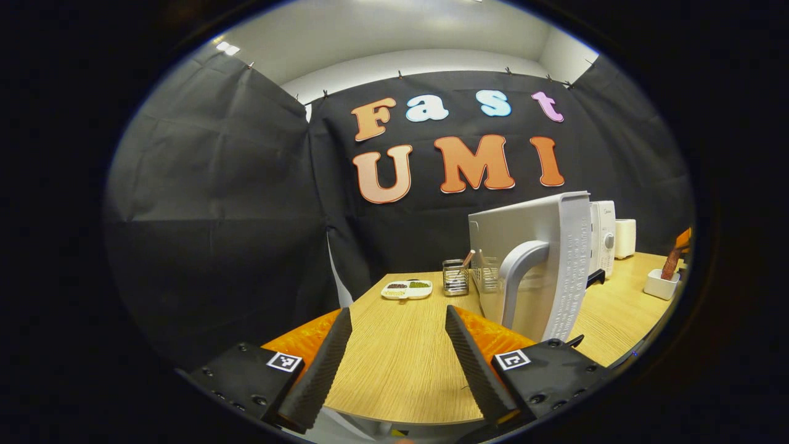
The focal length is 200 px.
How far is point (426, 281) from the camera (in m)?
0.67
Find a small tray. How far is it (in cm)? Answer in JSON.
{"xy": [409, 291], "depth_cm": 58.1}
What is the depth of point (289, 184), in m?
0.81
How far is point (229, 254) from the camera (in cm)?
46.2
